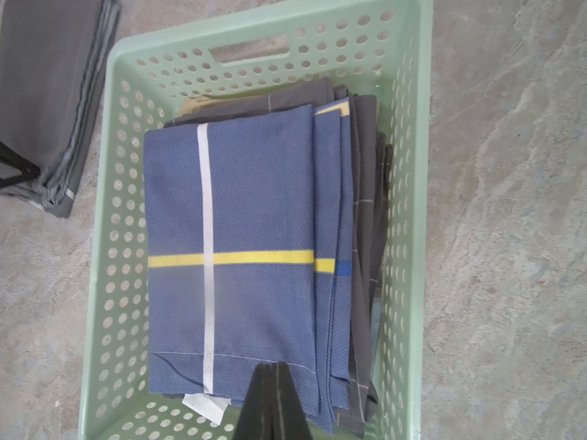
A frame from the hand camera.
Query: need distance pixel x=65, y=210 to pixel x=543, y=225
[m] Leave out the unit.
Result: 0.532
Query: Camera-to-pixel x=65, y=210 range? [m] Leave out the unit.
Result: 0.320
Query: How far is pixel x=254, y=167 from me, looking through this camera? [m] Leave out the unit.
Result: 0.194
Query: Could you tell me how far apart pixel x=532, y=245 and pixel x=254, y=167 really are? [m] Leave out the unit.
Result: 0.234
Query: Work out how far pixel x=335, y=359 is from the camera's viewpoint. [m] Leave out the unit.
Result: 0.172
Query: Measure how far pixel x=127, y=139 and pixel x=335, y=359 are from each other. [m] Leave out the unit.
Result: 0.249
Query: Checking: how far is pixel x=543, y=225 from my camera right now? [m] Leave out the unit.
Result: 0.218
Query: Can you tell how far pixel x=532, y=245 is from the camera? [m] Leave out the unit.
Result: 0.218
